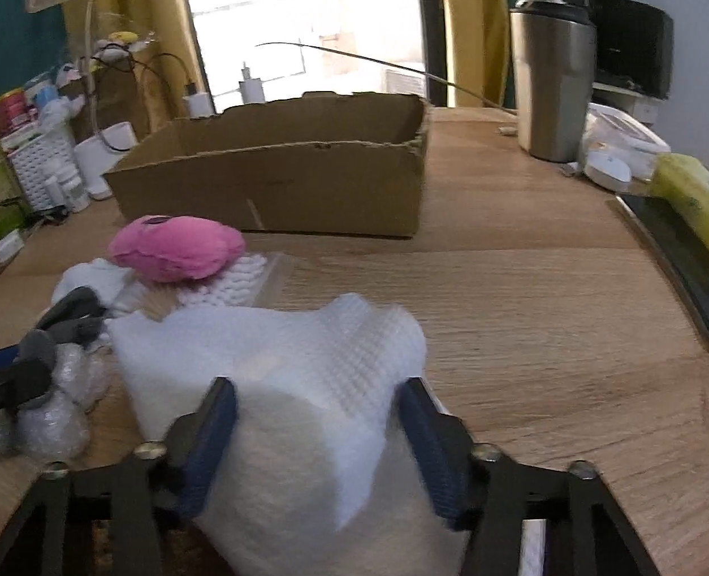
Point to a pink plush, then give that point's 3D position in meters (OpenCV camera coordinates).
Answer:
(178, 247), at (-0.080, -0.019, 0.144)

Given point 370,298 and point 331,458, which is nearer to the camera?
point 331,458

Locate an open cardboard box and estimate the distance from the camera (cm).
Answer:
[288,170], 19.8 cm

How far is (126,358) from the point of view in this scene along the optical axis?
0.12 m

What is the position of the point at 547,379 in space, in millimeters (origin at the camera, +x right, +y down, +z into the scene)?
(92, 42, 142)

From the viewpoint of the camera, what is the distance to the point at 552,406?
132 mm

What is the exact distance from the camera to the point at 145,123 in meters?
0.42

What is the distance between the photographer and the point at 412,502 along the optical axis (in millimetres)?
100

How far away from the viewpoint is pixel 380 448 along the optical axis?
109 millimetres

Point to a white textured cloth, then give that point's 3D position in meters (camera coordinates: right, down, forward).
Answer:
(299, 403), at (-0.018, 0.039, 0.113)

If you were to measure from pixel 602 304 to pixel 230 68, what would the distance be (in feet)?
7.37

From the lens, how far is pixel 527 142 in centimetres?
31.2

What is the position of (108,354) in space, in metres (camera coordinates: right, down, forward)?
(-0.148, 0.040, 0.170)

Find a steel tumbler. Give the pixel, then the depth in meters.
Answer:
[552,80], 0.244 meters

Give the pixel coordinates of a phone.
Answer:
[684, 273]

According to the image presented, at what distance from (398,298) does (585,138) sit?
285 mm

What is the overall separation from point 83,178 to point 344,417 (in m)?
0.47

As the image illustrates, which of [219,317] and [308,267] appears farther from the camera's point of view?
[308,267]

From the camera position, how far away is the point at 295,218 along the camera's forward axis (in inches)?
9.04

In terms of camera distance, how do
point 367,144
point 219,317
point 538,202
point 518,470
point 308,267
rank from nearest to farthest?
point 518,470 → point 219,317 → point 367,144 → point 308,267 → point 538,202

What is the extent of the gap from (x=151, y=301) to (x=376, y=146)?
0.15 meters

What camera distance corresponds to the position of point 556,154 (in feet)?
0.97
